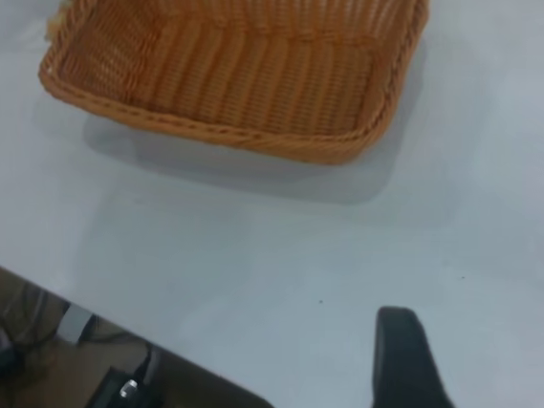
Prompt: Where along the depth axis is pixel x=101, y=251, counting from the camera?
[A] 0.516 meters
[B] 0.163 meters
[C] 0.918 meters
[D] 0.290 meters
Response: A

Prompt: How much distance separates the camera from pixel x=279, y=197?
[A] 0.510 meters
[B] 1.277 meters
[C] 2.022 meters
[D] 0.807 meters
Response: A

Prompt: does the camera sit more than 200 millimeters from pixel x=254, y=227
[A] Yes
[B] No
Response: A

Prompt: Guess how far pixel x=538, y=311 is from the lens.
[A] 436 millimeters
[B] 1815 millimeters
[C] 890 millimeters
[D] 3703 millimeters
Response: A

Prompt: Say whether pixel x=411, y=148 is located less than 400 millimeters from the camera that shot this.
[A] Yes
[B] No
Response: B

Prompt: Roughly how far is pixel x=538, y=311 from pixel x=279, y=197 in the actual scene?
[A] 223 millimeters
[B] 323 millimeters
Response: A

